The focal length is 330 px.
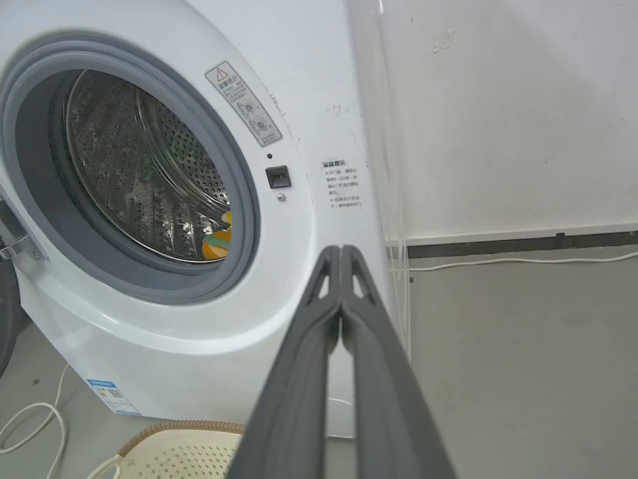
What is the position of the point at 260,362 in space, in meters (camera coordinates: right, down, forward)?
(-0.083, 0.175, 0.466)

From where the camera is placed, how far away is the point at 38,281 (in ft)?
1.64

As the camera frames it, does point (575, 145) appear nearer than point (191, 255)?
No

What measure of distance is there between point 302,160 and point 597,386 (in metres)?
0.63

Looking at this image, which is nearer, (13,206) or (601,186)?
(13,206)

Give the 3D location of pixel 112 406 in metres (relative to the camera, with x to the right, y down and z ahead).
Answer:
(-0.422, 0.342, 0.670)

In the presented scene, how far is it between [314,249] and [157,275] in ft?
0.98

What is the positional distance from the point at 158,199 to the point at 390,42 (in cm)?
56.0

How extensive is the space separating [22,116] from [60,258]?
8.04 inches

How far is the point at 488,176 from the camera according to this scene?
0.77 metres

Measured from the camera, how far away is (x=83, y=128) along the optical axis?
0.49 m

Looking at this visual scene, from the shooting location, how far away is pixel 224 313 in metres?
0.46

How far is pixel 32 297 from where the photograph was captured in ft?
1.70

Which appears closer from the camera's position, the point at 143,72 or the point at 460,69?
the point at 143,72

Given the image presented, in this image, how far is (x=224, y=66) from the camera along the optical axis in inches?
11.17

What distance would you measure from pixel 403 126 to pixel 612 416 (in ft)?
2.20

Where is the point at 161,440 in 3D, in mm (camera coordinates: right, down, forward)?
(-240, 306, 497)

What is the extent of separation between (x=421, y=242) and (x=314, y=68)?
28.63 inches

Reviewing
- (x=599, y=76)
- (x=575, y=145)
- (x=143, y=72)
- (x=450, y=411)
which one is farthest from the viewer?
(x=575, y=145)

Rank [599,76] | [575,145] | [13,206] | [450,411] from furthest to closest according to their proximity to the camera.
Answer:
[575,145] → [599,76] → [450,411] → [13,206]

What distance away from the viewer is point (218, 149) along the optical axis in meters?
0.32

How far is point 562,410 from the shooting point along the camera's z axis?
1.678 ft

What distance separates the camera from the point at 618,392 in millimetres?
507
